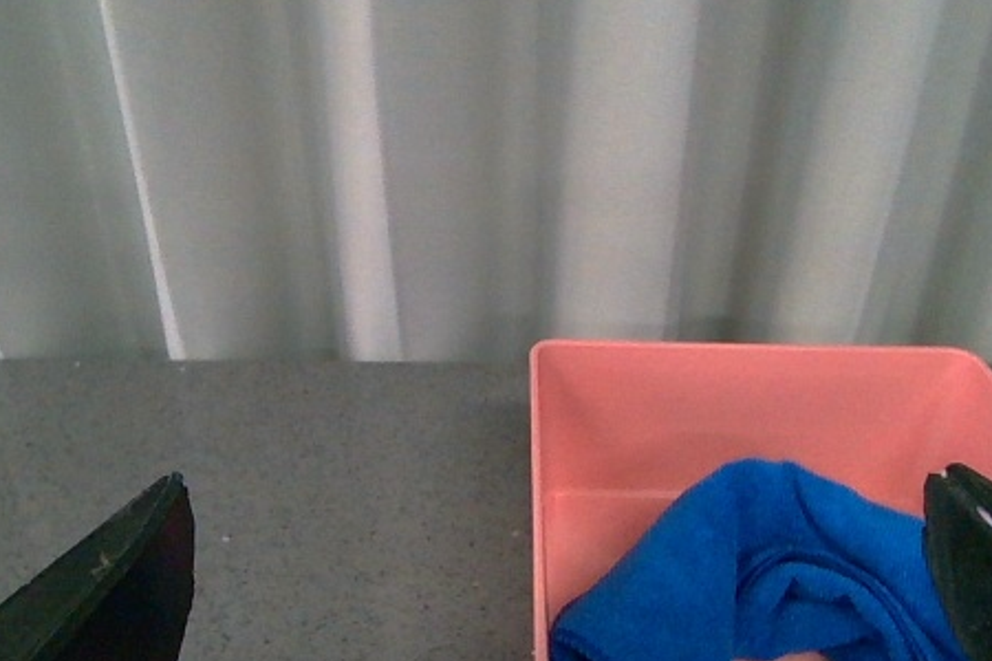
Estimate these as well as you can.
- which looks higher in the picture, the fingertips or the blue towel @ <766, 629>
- the fingertips
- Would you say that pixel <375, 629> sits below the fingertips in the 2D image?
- yes
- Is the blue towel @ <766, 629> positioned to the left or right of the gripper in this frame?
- right
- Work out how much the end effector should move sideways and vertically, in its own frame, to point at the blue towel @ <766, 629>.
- right 13.8 cm / down 28.7 cm
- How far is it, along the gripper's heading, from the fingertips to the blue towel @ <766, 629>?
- about 21.5 cm
